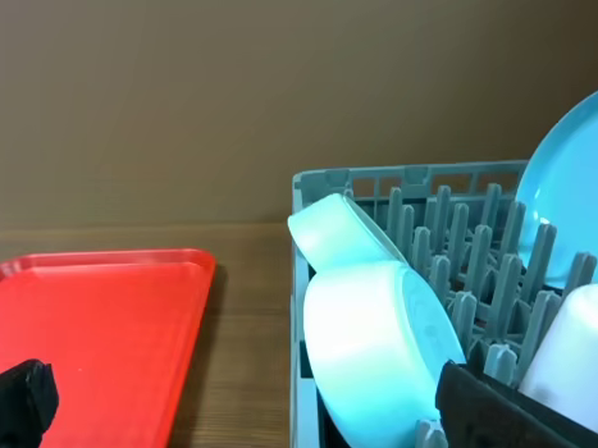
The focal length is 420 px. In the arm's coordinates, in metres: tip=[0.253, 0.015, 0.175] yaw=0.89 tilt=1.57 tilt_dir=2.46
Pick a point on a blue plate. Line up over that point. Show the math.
Blue plate: at (597, 168)
Spot straight below the gripper: below the picture
Gap right in the picture ≈ 0.317 m
Gap up in the picture ≈ 0.301 m
Picture right, in the arm's axes = (cos(yaw), sin(yaw)) = (cos(0.89), sin(0.89)) = (0.629, 0.777)
Picture up, in the arm's axes = (-sin(yaw), cos(yaw)) = (-0.777, 0.629)
Move = gap right * picture right + gap up * picture up = 0.317 * (0.629, 0.777) + 0.301 * (-0.777, 0.629) = (-0.034, 0.436) m
Target = tip + move = (0.253, 0.015) + (-0.034, 0.436) = (0.219, 0.451) m
Distance to move = sqrt((-0.034)^2 + 0.436^2) = 0.437 m
Lined up to begin with (within 0.02 m)? 0.437 >= 0.02, so no
